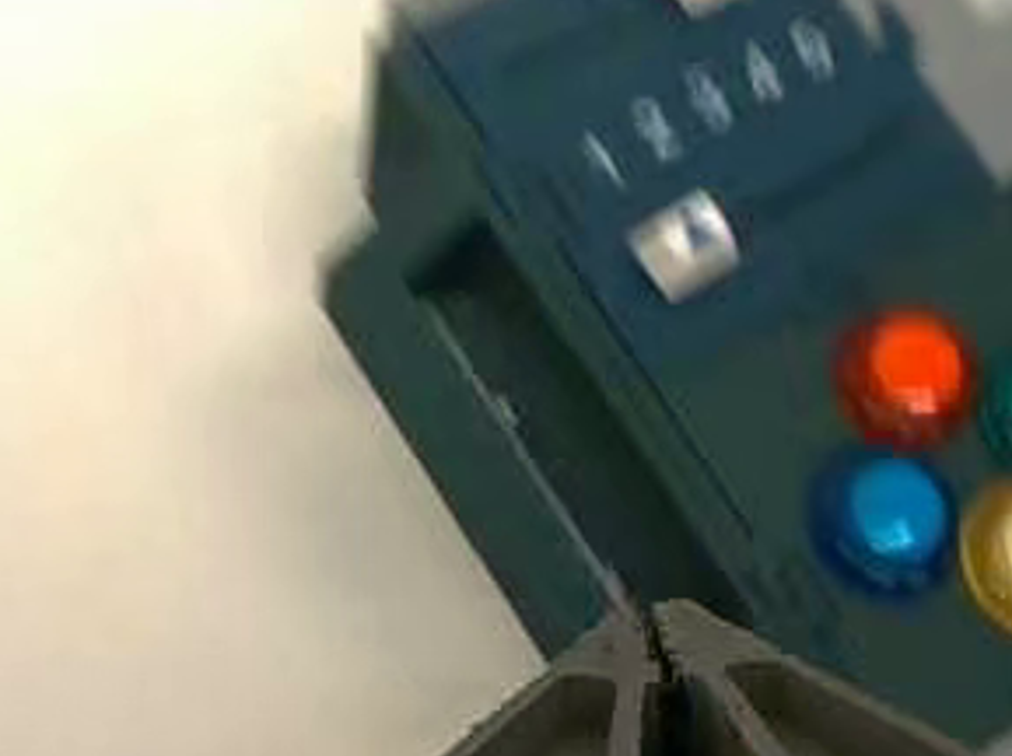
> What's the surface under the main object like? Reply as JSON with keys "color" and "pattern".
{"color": "off-white", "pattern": "plain"}
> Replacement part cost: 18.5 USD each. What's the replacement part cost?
18.5 USD each
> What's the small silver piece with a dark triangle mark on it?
a knob or slider cap
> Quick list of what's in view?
dark panel box, colored buttons, silver knob, gripper jaws
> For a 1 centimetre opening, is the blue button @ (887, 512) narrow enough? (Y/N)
N.
